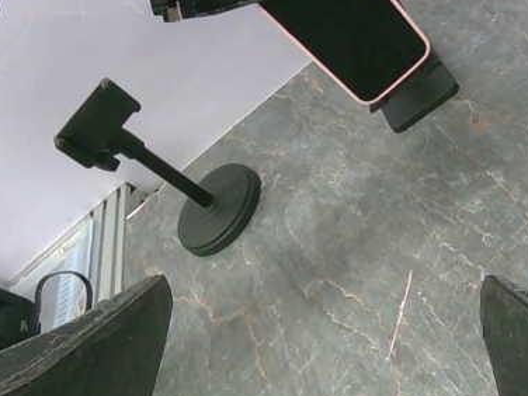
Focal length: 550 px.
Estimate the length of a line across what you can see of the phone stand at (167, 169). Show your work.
Actual size: about 19.0 cm
Edge pixels: (84, 104), (243, 229)
Size in pixels = sqrt((243 - 84)^2 + (229 - 104)^2) = 202 px
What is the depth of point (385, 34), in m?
0.438
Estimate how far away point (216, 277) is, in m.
0.556
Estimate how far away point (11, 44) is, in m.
0.636
